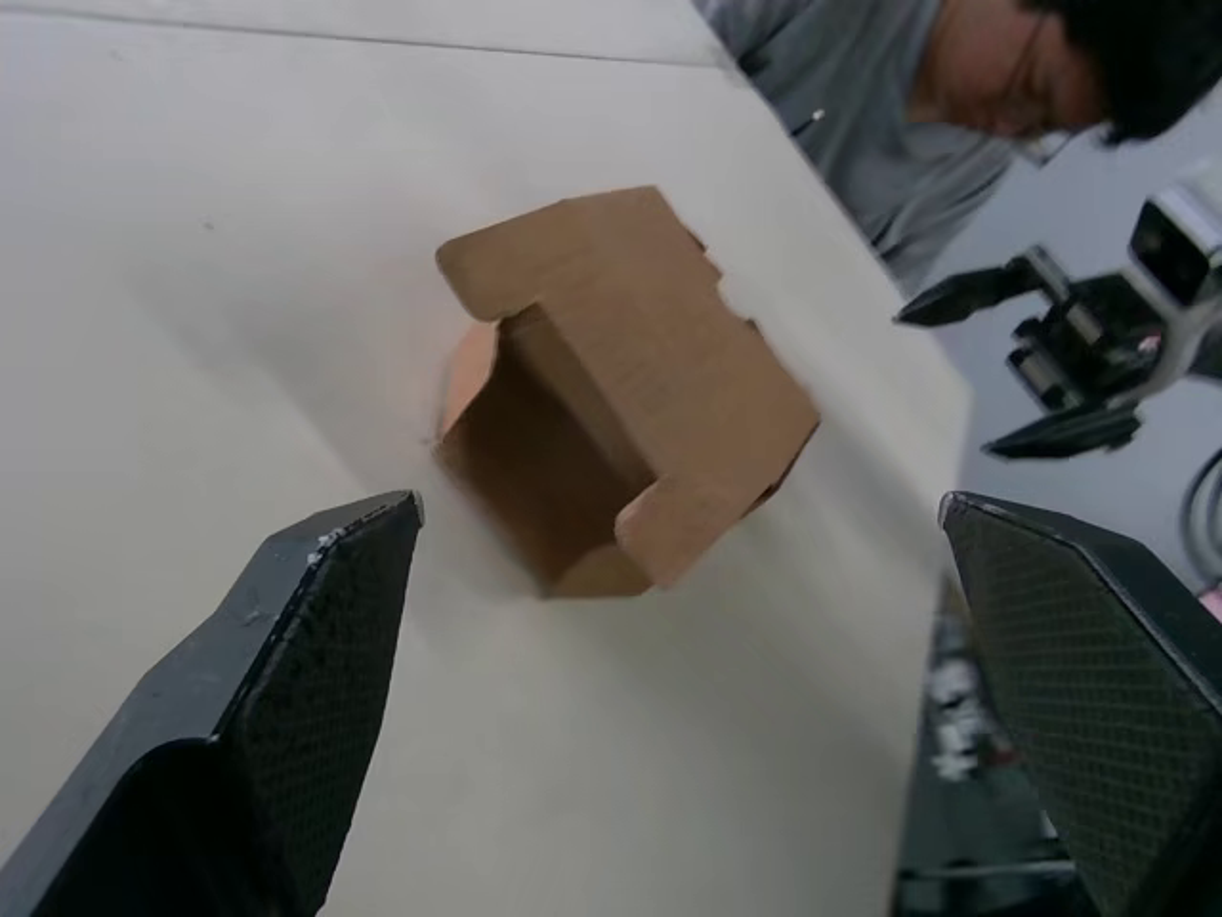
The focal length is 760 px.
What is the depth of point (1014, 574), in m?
0.08
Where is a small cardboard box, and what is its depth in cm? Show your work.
Location: (621, 419)
Edges: (483, 231), (710, 548)
Size in pixels = sqrt((710 - 483)**2 + (548 - 231)**2) = 390 px
Physical size ~ 10.3 cm
Depth = focal length * physical size / size in pixels = 760 * 10.3 / 390 = 20.1 cm
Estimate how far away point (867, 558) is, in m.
0.38
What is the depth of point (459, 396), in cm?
22.4
